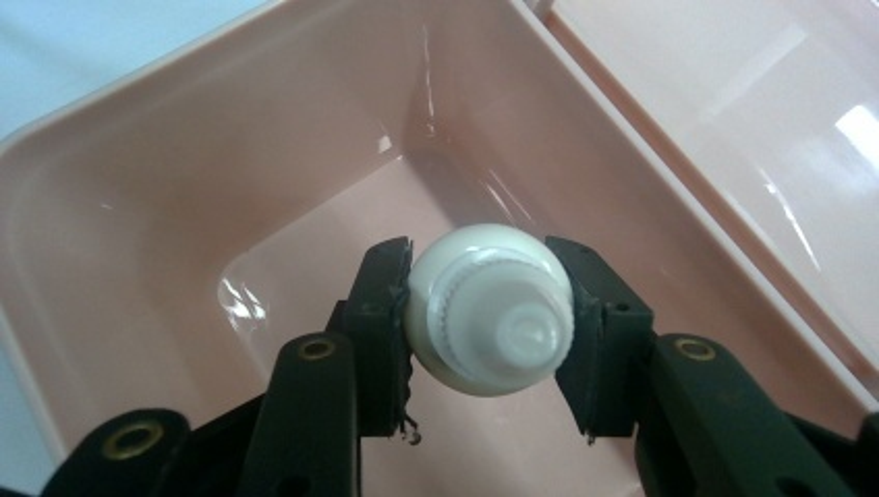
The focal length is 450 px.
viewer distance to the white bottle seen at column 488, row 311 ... 7.4 centimeters
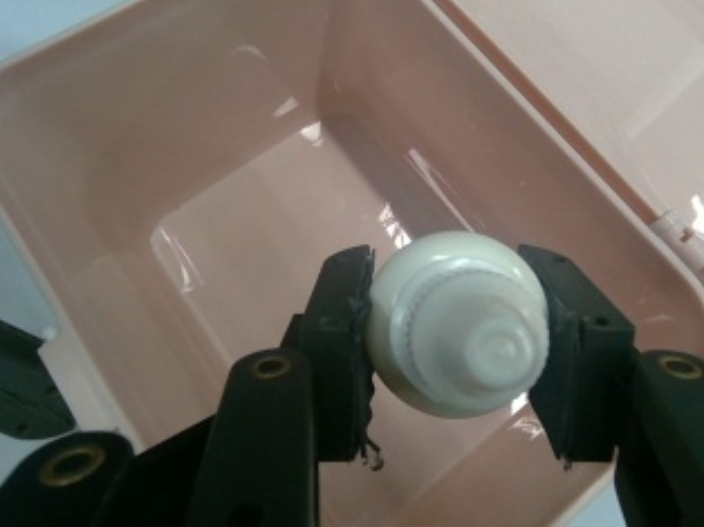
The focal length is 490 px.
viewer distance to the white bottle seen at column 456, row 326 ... 7.4 centimeters
